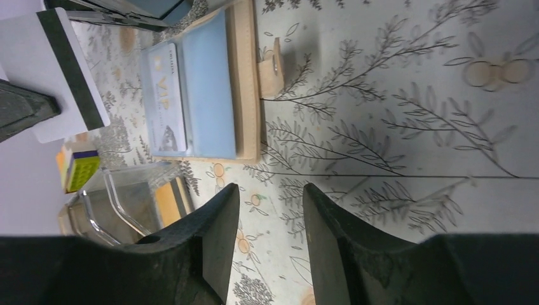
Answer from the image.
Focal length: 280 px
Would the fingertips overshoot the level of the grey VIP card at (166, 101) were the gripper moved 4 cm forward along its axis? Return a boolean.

False

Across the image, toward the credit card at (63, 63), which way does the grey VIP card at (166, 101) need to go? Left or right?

Left

